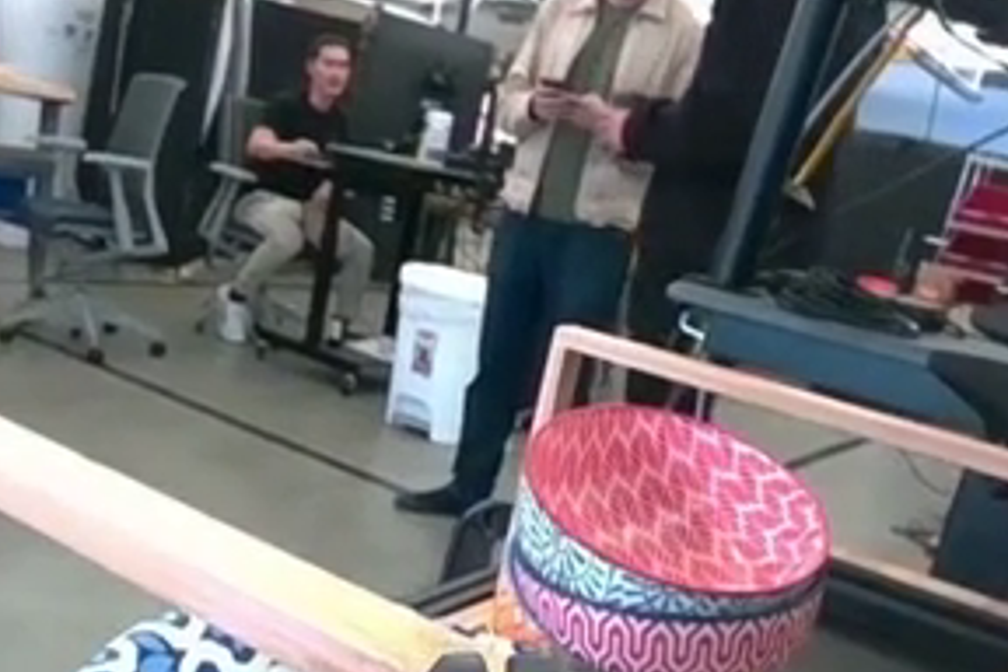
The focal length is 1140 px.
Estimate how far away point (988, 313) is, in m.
0.558
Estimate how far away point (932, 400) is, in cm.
108.7
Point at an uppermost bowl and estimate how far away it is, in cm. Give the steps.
Location: (659, 491)
Endpoints: (526, 458), (829, 544)
Apparent size = √((829 - 526)² + (544 - 458)²) = 315 px
Physical size ≈ 12.1 cm
Depth = focal length · physical size / apparent size = 1140 · 12.1 / 315 = 43.8 cm
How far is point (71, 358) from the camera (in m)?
4.355
